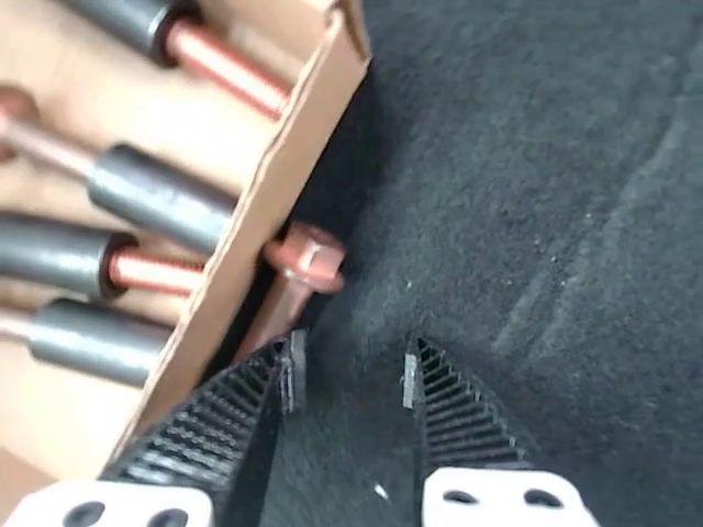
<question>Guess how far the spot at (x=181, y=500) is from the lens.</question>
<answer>7.3 cm</answer>
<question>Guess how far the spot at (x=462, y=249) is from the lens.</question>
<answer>12.1 cm</answer>
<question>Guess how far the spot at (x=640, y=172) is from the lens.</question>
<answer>11.1 cm</answer>
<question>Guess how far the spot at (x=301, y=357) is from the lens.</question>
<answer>11.6 cm</answer>
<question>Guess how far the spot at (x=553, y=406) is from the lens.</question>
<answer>12.1 cm</answer>
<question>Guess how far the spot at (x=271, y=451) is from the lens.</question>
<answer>10.5 cm</answer>
